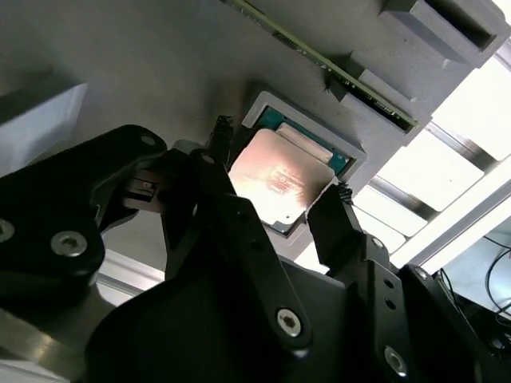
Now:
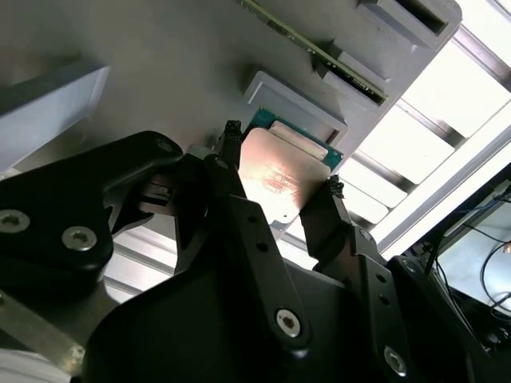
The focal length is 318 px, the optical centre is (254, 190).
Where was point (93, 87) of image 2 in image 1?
[68, 107]
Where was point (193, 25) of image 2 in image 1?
[185, 35]
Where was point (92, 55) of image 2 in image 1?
[66, 72]
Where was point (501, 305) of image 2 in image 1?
[506, 311]
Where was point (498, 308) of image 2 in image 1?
[503, 314]
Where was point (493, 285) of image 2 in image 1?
[499, 291]
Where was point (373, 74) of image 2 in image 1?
[397, 93]
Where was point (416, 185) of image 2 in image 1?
[438, 212]
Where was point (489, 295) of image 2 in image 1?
[494, 301]
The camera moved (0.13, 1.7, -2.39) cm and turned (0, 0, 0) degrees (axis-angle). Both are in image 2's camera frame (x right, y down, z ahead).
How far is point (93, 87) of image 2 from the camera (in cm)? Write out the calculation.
In image 1: (68, 107)
Lens distortion: small
Without the rotation = (68, 107) rotated by (0, 0, 0) degrees = (68, 107)
Disparity in x = 68 - 93 = -25 px
Pixels from centre = 68 - 254 = -186 px
Depth = (focal length × move right - pixels from centre × move ahead) / disparity = (318 × 0.13 - (-186) × (-2.39)) / (-25) = (41.34 - 444.54) / (-25) = -403.2 / (-25) = 16.1 cm
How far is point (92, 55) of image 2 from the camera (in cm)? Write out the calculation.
In image 1: (66, 72)
Lens distortion: small
Without the rotation = (66, 72) rotated by (0, 0, 0) degrees = (66, 72)
Disparity in x = 66 - 92 = -26 px
Pixels from centre = 66 - 254 = -188 px
Depth = (focal length × move right - pixels from centre × move ahead) / disparity = (318 × 0.13 - (-188) × (-2.39)) / (-26) = (41.34 - 449.32) / (-26) = -407.98 / (-26) = 15.7 cm
